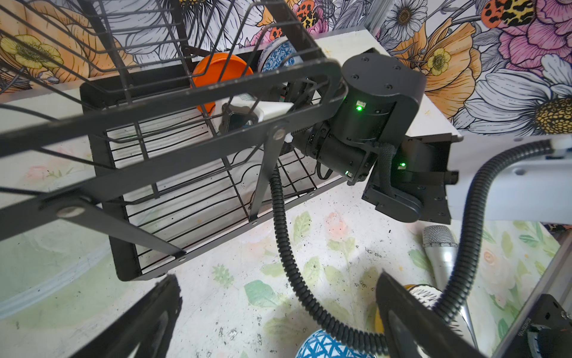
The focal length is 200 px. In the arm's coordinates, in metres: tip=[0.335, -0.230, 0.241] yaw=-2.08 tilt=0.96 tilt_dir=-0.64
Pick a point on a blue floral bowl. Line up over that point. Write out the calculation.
Blue floral bowl: pixel (320, 346)
Going straight down, the gripper lands at: (248, 286)
Gap right in the image ≈ 0.099 m
Gap up in the image ≈ -0.068 m
Image right, in the arm's axes = (cos(yaw), sin(yaw)) = (cos(-2.08), sin(-2.08)) = (-0.487, -0.873)
Image up, in the arm's axes = (-sin(yaw), cos(yaw)) = (0.873, -0.487)
Move = gap right * image right + gap up * image up = 0.099 * (-0.487, -0.873) + (-0.068) * (0.873, -0.487) = (-0.108, -0.053) m
Target = tip + move = (0.335, -0.230) + (-0.108, -0.053) = (0.227, -0.283) m
Distance to move = sqrt((-0.108)^2 + (-0.053)^2) = 0.120 m
Already lined up (within 0.02 m)? 0.120 >= 0.02, so no
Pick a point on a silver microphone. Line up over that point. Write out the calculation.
Silver microphone: pixel (439, 245)
Going straight down, the gripper lands at: (248, 286)
Gap right in the image ≈ 0.312 m
Gap up in the image ≈ 0.052 m
Image right, in the arm's axes = (cos(yaw), sin(yaw)) = (cos(-2.08), sin(-2.08)) = (-0.487, -0.873)
Image up, in the arm's axes = (-sin(yaw), cos(yaw)) = (0.873, -0.487)
Move = gap right * image right + gap up * image up = 0.312 * (-0.487, -0.873) + 0.052 * (0.873, -0.487) = (-0.107, -0.298) m
Target = tip + move = (0.335, -0.230) + (-0.107, -0.298) = (0.228, -0.528) m
Distance to move = sqrt((-0.107)^2 + (-0.298)^2) = 0.317 m
Already lined up (within 0.02 m)? 0.317 >= 0.02, so no
